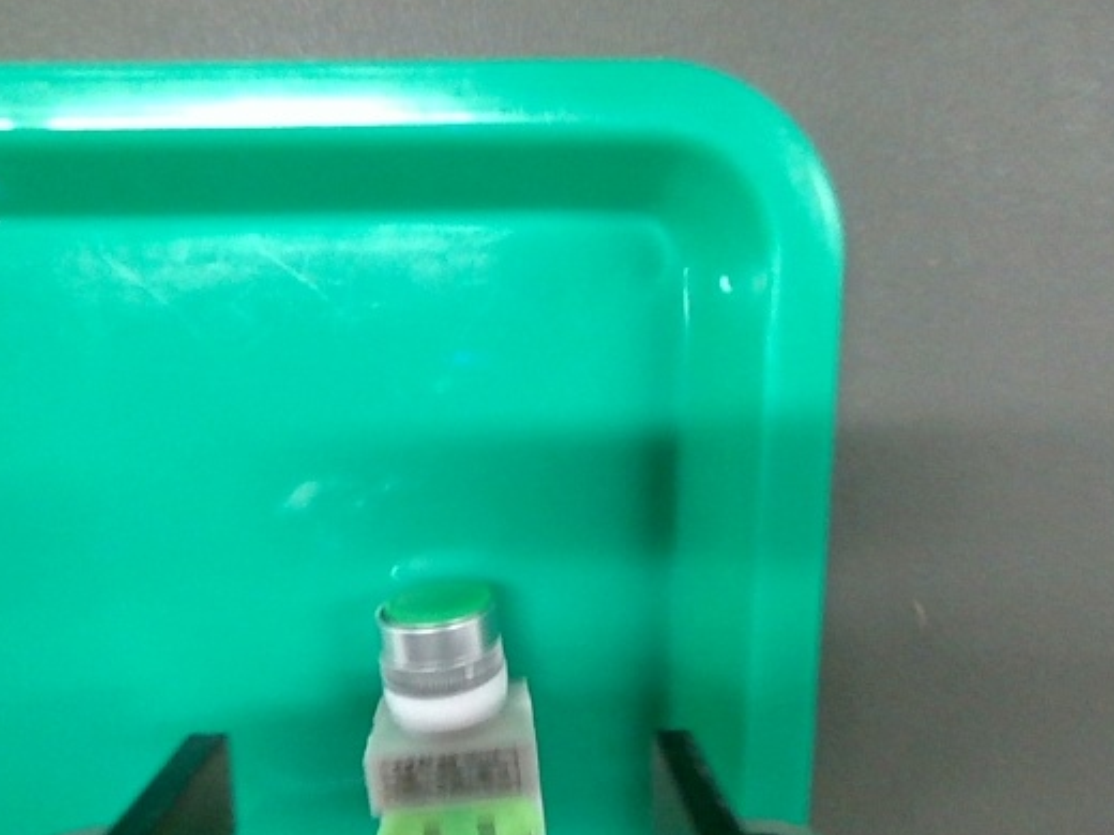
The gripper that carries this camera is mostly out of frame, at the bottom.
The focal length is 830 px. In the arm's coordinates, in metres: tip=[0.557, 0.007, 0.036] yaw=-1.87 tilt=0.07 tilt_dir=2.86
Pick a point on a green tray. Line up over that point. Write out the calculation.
Green tray: at (196, 356)
Where the gripper would land: (446, 764)
Gap right in the image ~ -0.055 m
Gap up in the image ~ 0.088 m
Image right, in the arm's axes = (cos(yaw), sin(yaw)) = (cos(-1.87), sin(-1.87)) = (-0.295, -0.956)
Image up, in the arm's axes = (-sin(yaw), cos(yaw)) = (0.956, -0.295)
Move = gap right * image right + gap up * image up = -0.055 * (-0.295, -0.956) + 0.088 * (0.956, -0.295) = (0.100, 0.027) m
Goal = tip + move = (0.557, 0.007) + (0.100, 0.027) = (0.657, 0.034) m
Length of the move = sqrt(0.100**2 + 0.027**2) = 0.104 m
Already lined up (within 0.02 m)? 0.104 >= 0.02, so no
